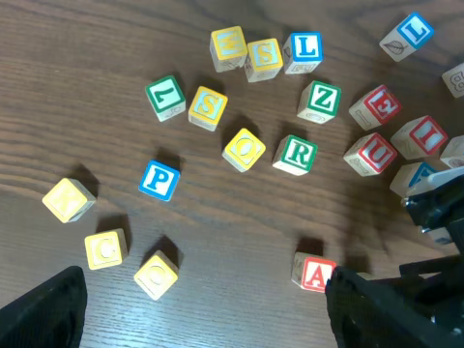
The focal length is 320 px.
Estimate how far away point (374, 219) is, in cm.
32.7
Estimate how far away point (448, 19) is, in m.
0.352
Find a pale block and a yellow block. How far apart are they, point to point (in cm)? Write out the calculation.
Pale block: pixel (420, 138), depth ≈ 30.5 cm
Yellow block: pixel (156, 276), depth ≈ 28.3 cm
Gap in the image plane ≈ 28.5 cm
Depth gap = 30.5 - 28.3 = 2.2 cm
Straight-line distance = √(gap in the image plane² + depth gap²) = √(28.5² + 2.2²) = 28.6 cm
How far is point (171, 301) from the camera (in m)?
0.311
